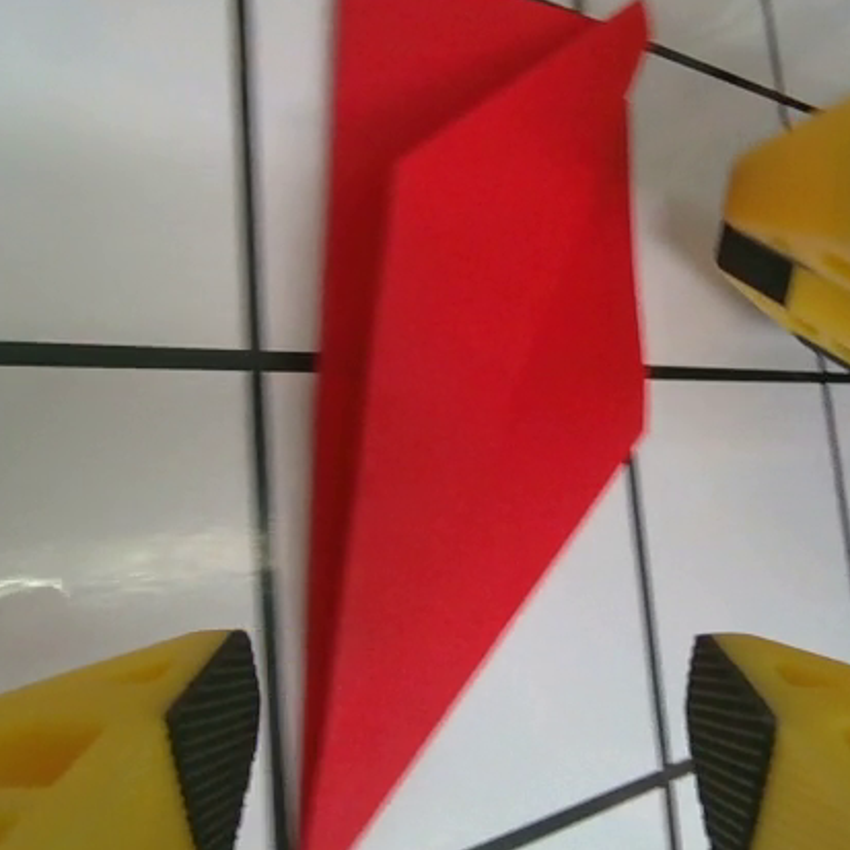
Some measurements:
> How far is the fingertip position from the creased red paper plane @ x=480, y=363?
a. 0.08 metres b. 0.04 metres
a. 0.08 metres
